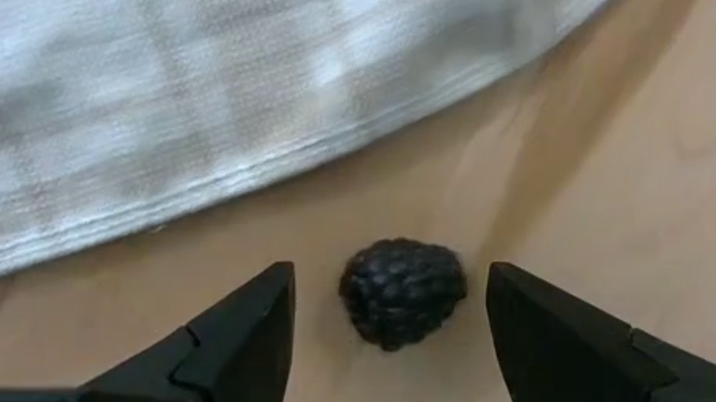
the small dark berry at x=402, y=290 distance to camera: 11.1 cm.
pixel x=155, y=180 range from camera: 10.9 cm.
estimated depth of pixel x=678, y=78: 12.8 cm.
distance camera to pixel x=51, y=87: 10.4 cm.
depth reading for pixel x=560, y=368: 7.8 cm.
distance camera to pixel x=374, y=398: 12.4 cm.
pixel x=46, y=155 camera range: 10.5 cm.
